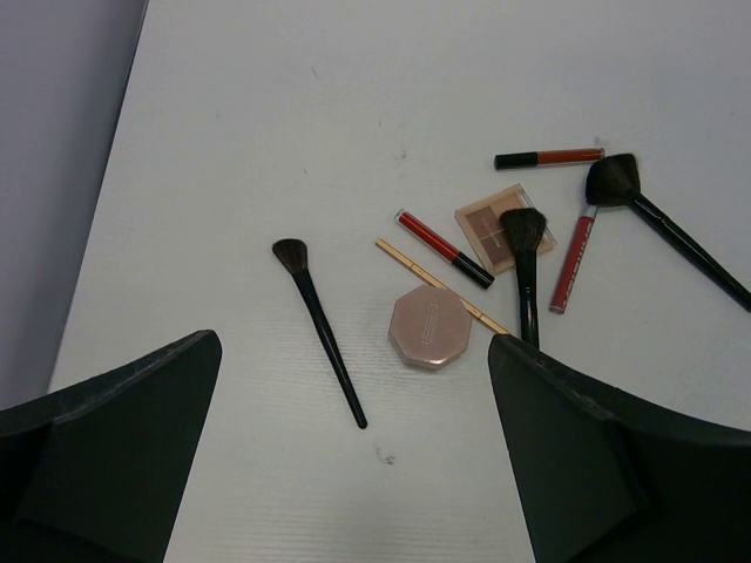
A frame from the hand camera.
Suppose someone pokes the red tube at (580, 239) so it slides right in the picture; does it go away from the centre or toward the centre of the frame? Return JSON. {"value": "away from the centre"}
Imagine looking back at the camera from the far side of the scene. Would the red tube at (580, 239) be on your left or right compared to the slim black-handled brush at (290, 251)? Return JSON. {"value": "left"}
